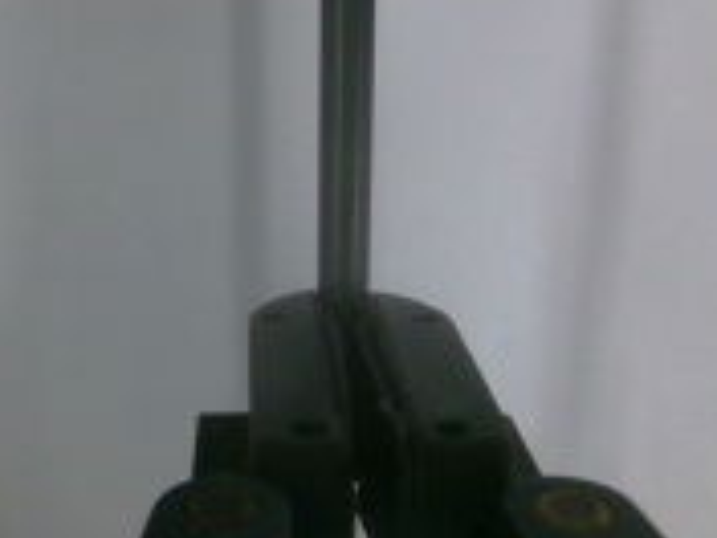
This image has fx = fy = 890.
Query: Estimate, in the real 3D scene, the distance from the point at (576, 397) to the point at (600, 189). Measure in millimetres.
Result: 39 mm
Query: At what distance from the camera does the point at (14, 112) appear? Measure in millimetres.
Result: 169 mm
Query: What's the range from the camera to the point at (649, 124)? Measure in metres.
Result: 0.169 m
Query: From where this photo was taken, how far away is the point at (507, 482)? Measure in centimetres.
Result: 7.4 cm
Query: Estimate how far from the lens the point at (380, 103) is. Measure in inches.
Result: 6.6 in
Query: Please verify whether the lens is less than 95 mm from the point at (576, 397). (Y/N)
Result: N
